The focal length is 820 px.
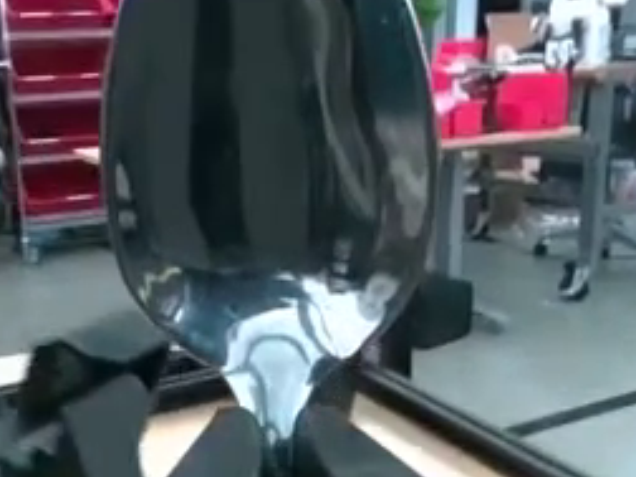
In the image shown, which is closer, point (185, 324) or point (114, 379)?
point (185, 324)

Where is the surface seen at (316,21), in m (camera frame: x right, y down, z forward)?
(-0.001, -0.028, 0.111)

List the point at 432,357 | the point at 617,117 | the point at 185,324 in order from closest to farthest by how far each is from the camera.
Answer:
the point at 185,324
the point at 432,357
the point at 617,117

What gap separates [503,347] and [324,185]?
3050 mm

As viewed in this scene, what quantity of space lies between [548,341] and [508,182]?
1329 millimetres

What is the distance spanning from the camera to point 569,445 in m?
2.387

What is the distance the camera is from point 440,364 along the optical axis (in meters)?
2.891

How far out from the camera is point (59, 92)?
3.762m

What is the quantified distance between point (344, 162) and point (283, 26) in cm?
2.0

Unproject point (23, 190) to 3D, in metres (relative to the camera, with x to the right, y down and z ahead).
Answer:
(-1.414, -0.235, 3.794)

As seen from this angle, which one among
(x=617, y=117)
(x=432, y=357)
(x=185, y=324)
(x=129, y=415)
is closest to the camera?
(x=185, y=324)

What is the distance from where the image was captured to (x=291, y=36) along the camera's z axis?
111mm

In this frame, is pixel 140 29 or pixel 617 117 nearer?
pixel 140 29

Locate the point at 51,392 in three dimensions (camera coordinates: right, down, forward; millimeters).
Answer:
(-62, 36, 183)

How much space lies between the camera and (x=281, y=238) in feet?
0.373

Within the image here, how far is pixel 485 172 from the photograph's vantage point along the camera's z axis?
4.278 meters

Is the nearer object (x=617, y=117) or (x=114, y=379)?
(x=114, y=379)

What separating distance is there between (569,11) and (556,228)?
1.224 metres

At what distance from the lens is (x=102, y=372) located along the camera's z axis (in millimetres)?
184

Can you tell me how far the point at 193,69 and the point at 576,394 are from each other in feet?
8.923

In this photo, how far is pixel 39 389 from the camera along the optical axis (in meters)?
0.185

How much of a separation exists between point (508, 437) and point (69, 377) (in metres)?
0.412

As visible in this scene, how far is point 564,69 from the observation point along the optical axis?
10.705ft
